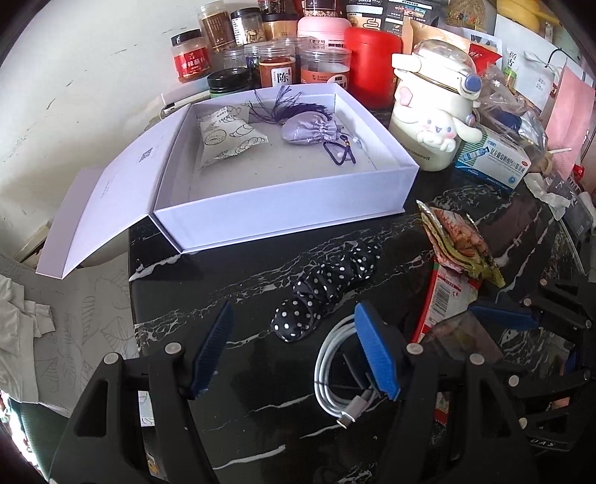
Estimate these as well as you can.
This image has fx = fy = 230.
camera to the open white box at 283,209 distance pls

Approximately 18.2 cm.

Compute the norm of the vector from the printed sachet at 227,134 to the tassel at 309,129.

~10.0 cm

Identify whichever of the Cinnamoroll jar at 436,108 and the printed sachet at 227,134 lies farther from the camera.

The farther one is the printed sachet.

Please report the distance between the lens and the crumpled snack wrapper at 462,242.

It's 14.5 cm away.

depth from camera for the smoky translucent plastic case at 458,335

10.6 cm, roughly.

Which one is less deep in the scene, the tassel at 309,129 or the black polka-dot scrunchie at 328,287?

I'd say the black polka-dot scrunchie.

